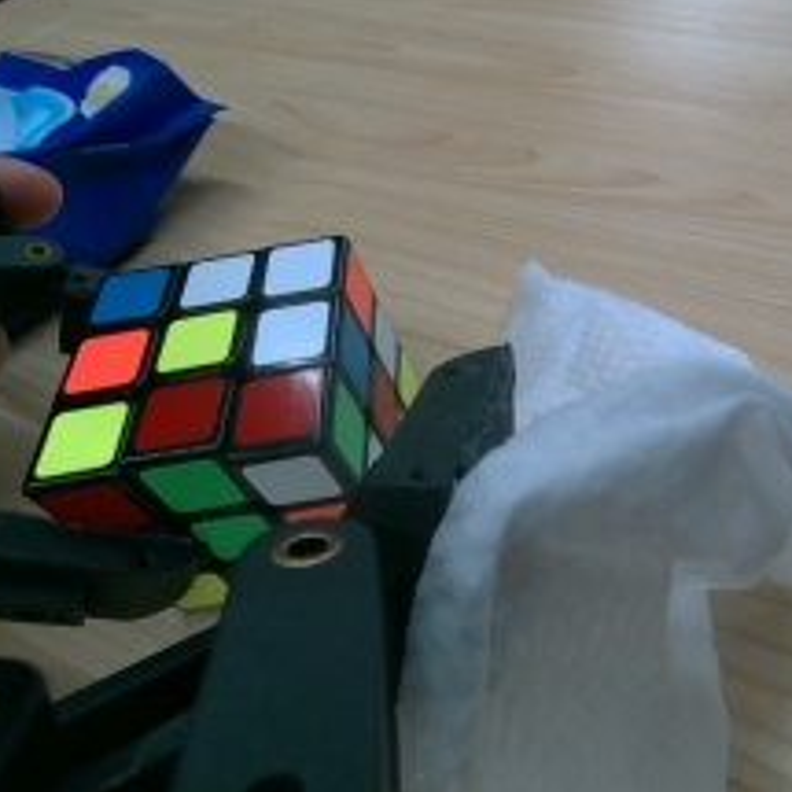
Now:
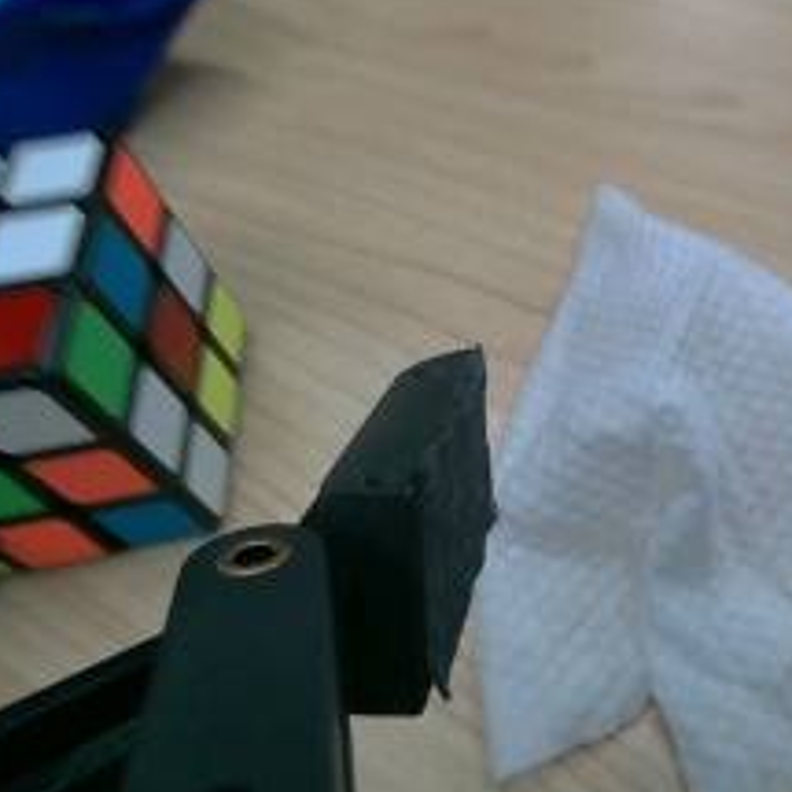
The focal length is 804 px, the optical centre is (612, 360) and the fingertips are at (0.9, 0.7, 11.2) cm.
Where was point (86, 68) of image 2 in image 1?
[117, 190]
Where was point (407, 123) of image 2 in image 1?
[382, 217]
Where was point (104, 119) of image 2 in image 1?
[133, 232]
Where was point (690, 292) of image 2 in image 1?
[577, 328]
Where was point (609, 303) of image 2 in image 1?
[523, 345]
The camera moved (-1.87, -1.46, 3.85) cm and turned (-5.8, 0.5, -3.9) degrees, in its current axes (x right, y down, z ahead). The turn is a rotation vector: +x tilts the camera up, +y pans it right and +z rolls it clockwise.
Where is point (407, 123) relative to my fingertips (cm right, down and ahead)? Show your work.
In image 1: (382, 217)
Lens distortion: small
Corrected for the turn = (382, 217) rotated by (5.8, -0.5, 3.9) degrees = (382, 115)
Disparity in x = 382 − 407 = -25 px
Pixels from centre = 382 − 612 = -230 px
Depth = (focal length × move right − pixels from centre × move ahead) ÷ disparity = (804 × (-1.87) − (-230) × 3.85) ÷ (-25) = (-1503.48 − (-885.5)) ÷ (-25) = -617.98 ÷ (-25) = 24.7 cm
Right of the camera = (x − centre x) × depth ÷ focal length = (407 − 612) × 24.7 ÷ 804 = -6.3 cm
Down from the camera = (y − centre y) × depth ÷ focal length = (123 − 360) × 24.7 ÷ 804 = -7.3 cm
Offset = (right, down, depth) − fingertips = (-6.3, -7.3, 24.7) − (0.9, 0.7, 11.2) = (-7.2, -8.0, 13.5) cm
Between the fingers? no
